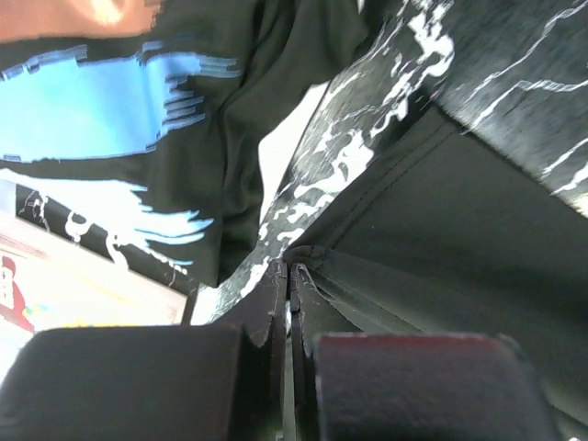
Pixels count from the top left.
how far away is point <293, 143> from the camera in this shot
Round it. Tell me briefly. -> Approximately 0.22 metres.
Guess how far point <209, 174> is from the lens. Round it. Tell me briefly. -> Roughly 0.17 metres from the viewpoint.
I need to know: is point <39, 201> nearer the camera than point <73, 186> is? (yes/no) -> No.
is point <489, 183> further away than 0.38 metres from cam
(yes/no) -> No.
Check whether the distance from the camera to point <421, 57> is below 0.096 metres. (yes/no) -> No.
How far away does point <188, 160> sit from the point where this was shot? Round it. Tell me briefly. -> 0.16 metres, roughly.
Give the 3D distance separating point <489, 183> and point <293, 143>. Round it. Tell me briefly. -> 0.12 metres or so.
